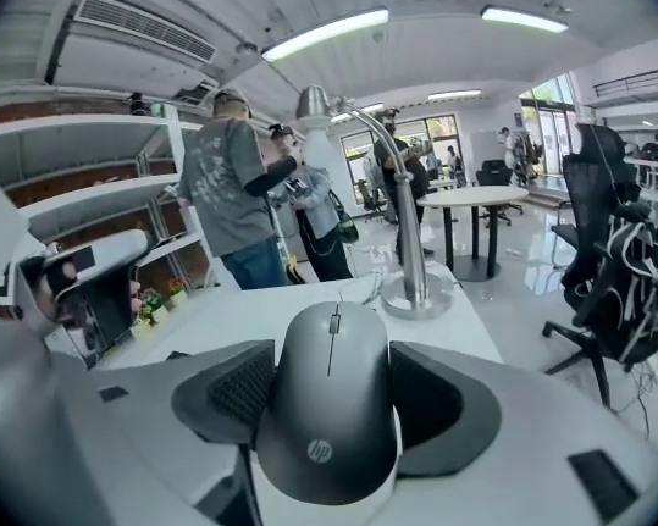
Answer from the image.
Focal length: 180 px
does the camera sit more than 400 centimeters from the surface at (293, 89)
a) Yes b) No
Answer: b) No
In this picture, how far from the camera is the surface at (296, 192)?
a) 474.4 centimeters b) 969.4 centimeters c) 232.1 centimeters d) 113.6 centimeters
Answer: d) 113.6 centimeters
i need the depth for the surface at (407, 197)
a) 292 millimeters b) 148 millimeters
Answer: a) 292 millimeters
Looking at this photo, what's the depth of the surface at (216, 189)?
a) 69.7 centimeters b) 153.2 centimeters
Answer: a) 69.7 centimeters
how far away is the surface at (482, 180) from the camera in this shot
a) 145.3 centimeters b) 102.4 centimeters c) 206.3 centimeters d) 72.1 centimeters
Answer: c) 206.3 centimeters
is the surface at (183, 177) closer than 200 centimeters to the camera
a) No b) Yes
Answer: b) Yes
